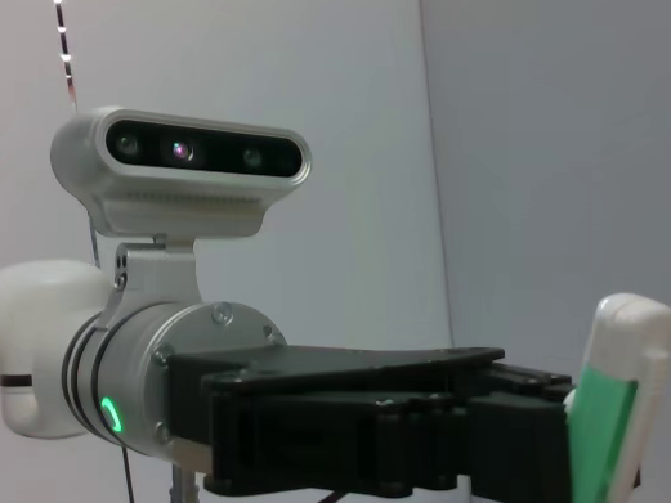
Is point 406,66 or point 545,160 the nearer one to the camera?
point 545,160

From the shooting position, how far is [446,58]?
81.3cm

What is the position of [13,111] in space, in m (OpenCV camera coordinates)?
(-0.295, -0.129, 0.731)

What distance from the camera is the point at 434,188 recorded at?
875mm

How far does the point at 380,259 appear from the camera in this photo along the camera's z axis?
0.860 meters

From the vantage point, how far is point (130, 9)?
762 mm

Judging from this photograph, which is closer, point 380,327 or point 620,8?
point 620,8

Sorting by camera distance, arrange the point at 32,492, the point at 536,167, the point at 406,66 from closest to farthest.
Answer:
the point at 536,167, the point at 32,492, the point at 406,66

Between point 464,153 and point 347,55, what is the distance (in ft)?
0.547

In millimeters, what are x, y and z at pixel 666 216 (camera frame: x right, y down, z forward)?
(221, -23, 519)

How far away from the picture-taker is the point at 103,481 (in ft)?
2.586

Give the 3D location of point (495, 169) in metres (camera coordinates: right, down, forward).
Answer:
(0.151, -0.078, 0.736)

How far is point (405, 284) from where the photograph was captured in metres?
0.871

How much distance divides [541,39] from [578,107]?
0.247 ft

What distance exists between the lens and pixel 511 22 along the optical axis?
67.7cm

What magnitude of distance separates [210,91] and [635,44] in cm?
42.1

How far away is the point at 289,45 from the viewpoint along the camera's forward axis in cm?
81.5

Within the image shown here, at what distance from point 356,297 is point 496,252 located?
172mm

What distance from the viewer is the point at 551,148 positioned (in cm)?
64.0

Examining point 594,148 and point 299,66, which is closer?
point 594,148

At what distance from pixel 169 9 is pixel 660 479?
603 millimetres

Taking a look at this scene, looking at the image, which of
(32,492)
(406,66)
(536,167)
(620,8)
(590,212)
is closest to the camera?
(620,8)

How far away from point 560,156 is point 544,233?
7.3 cm
